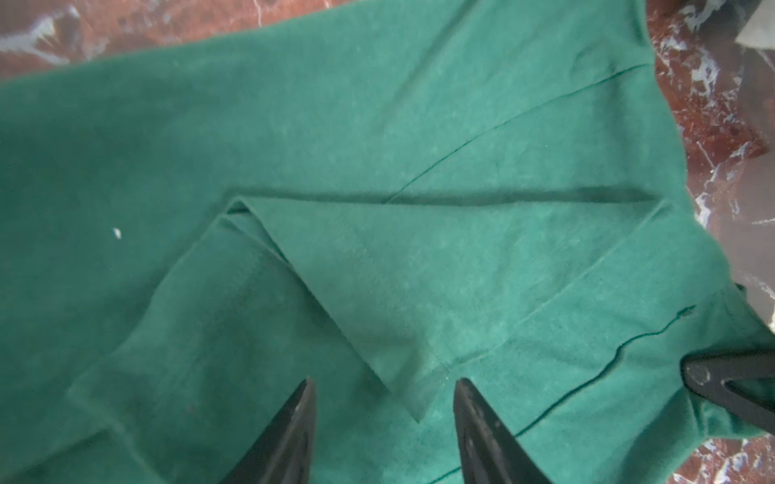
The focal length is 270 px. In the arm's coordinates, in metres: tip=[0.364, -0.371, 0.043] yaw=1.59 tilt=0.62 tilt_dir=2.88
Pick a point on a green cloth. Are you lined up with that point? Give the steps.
Green cloth: pixel (372, 195)
Where the gripper would land if lowered straight down: (374, 377)
Gap right in the picture: about 0.000 m
Gap up in the picture: about 0.074 m
Picture right, in the arm's axes = (cos(yaw), sin(yaw)) = (cos(1.59), sin(1.59)) = (-0.019, 1.000)
Picture up, in the arm's axes = (-sin(yaw), cos(yaw)) = (-1.000, -0.019)
Move = gap right * picture right + gap up * picture up = 0.000 * (-0.019, 1.000) + 0.074 * (-1.000, -0.019) = (-0.074, -0.001) m
Target = tip + move = (0.364, -0.371) + (-0.074, -0.001) = (0.290, -0.372) m
Length of the move = sqrt((-0.074)^2 + (-0.001)^2) = 0.074 m
Lined up (within 0.02 m)? 0.074 >= 0.02, so no
